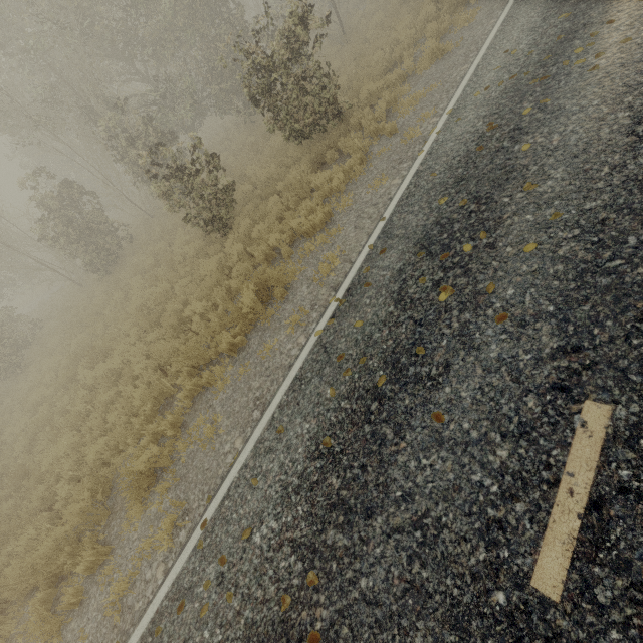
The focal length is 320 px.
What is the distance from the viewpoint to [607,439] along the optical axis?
8.31 feet

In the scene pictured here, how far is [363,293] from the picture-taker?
5.21 metres

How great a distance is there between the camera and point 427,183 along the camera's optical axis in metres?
5.88

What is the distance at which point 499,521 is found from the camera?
2.62 m

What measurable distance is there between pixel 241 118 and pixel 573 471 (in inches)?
942

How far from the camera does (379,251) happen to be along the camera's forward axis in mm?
5594

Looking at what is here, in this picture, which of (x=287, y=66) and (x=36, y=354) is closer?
(x=287, y=66)

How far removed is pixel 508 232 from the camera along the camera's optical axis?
4.17m

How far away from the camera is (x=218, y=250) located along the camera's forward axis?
33.0ft

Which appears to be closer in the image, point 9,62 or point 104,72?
point 9,62

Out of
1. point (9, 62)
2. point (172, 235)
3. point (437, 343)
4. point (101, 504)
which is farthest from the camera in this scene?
point (9, 62)

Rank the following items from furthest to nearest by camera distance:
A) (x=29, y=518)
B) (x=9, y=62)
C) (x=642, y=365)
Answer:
1. (x=9, y=62)
2. (x=29, y=518)
3. (x=642, y=365)

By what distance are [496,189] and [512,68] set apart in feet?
11.9

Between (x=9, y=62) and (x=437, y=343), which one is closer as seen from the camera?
(x=437, y=343)

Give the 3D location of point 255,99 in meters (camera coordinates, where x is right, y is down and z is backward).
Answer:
(-1.80, -6.06, -8.79)

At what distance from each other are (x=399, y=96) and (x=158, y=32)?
37.8ft

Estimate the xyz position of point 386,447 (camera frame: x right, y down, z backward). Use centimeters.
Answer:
(71, 138, -352)

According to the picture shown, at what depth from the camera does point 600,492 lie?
239 cm

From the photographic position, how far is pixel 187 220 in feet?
32.4

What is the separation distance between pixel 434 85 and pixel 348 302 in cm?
696

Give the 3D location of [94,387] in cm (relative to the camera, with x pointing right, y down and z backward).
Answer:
(-709, 206, -1006)

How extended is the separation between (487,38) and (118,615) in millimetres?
13534

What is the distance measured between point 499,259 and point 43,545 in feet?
28.6
